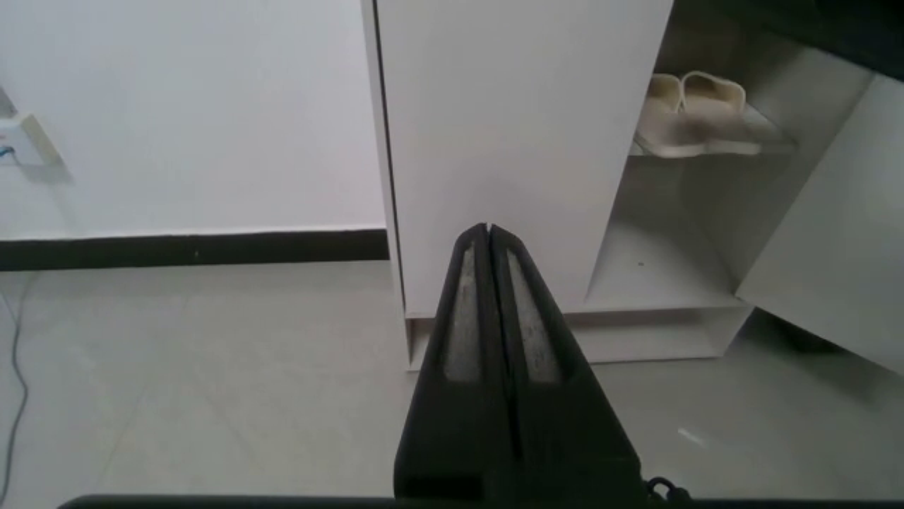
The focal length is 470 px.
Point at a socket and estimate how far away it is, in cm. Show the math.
Position in the image: (23, 136)
Endpoints: (29, 115), (29, 164)
Size in the image = 164 − 115 = 49 px
Real size ≈ 7.6 cm
Distance = focal length × real size / size in the image = 470 × 7.6 / 49 = 72.9 cm
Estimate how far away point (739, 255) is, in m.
0.659
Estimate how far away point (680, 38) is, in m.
0.655
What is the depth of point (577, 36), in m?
0.386
